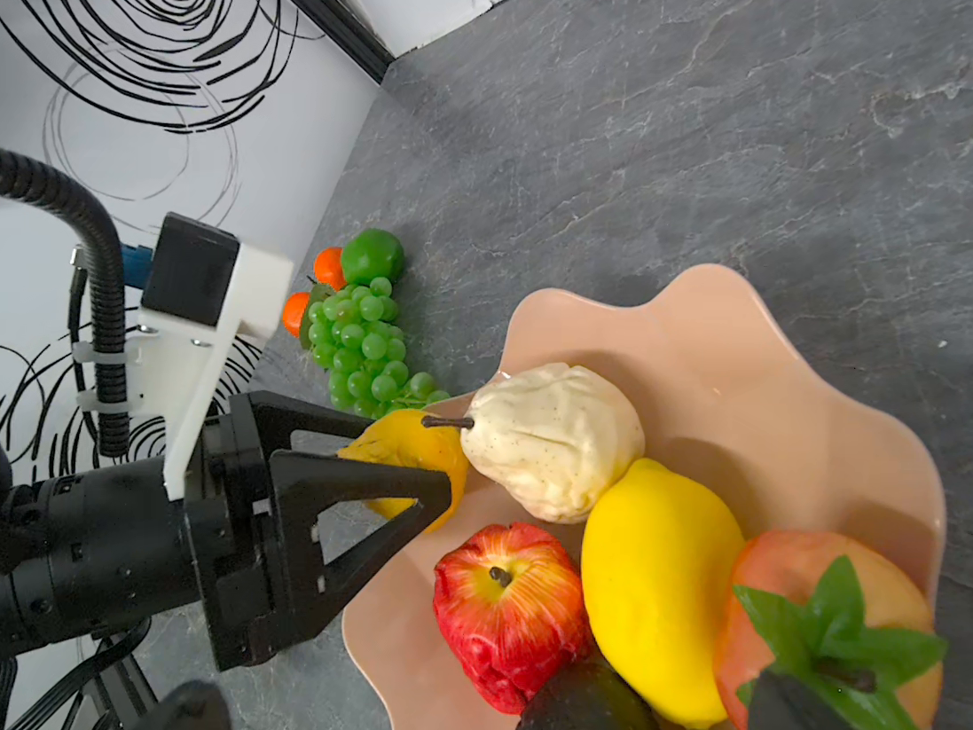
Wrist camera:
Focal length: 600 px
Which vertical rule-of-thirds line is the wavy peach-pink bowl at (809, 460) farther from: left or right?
left
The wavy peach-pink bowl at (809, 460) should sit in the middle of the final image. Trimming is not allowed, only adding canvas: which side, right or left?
right
